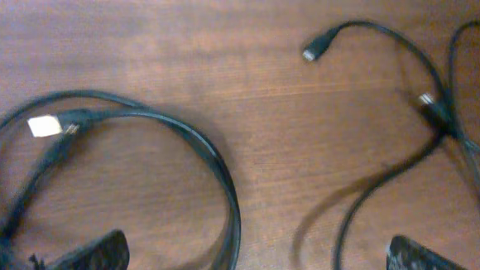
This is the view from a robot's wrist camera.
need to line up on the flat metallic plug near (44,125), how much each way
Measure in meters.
The planar move that aligns the end effector with the flat metallic plug near (44,125) is 0.148 metres left and 0.010 metres up.
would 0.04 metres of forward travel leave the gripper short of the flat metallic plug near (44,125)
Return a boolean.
true
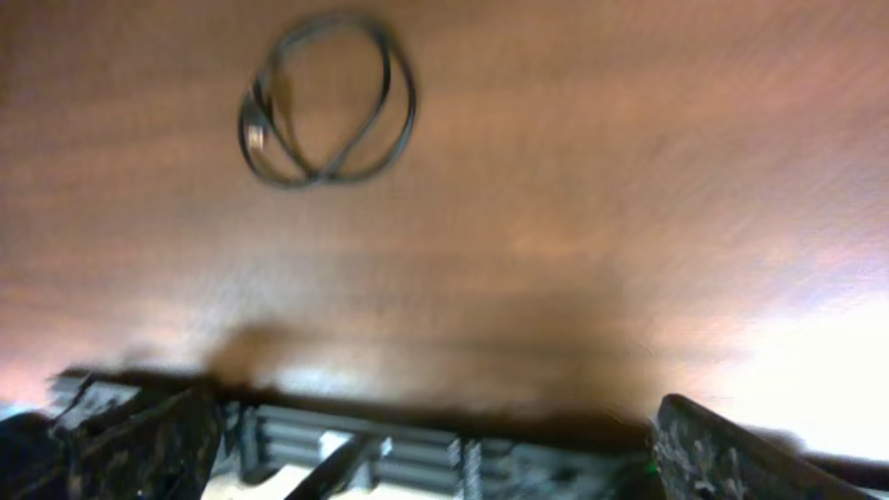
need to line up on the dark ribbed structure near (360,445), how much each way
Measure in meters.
The planar move that aligns the end effector with the dark ribbed structure near (360,445) is 0.071 metres left and 0.248 metres down.
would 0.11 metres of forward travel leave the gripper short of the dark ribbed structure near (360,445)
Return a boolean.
true
